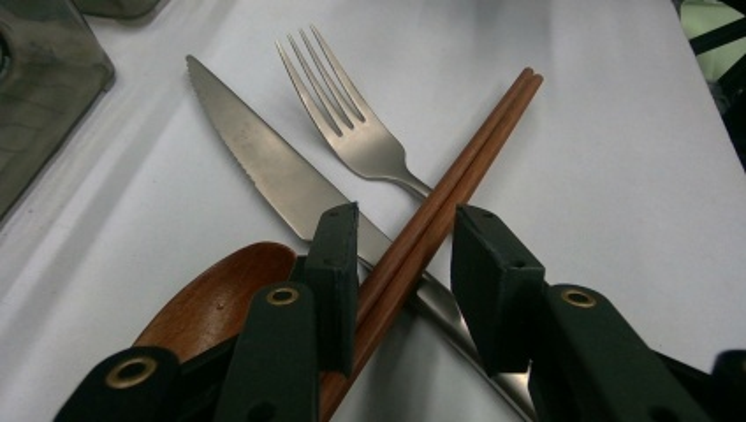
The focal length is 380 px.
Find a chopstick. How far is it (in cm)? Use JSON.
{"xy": [387, 287], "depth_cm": 10.7}
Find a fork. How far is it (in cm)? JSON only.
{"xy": [368, 150], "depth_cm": 14.4}
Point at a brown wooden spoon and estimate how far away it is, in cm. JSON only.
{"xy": [201, 319], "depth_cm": 9.9}
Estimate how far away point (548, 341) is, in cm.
6.4
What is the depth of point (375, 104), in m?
0.160
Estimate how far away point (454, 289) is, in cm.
9.2
